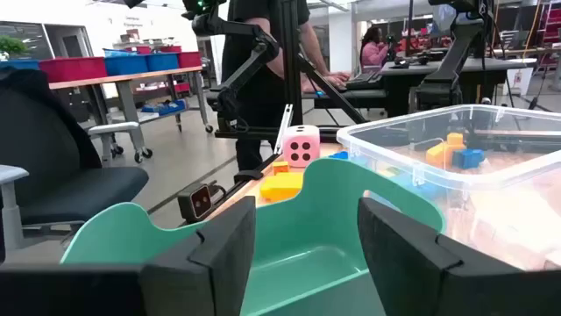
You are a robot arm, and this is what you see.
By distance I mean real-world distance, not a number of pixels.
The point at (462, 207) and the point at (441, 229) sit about 2.4 centimeters from each other.
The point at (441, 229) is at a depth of 20.6 centimeters.
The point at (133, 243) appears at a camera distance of 28.5 centimeters.
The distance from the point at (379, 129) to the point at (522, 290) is 35.3 centimeters.
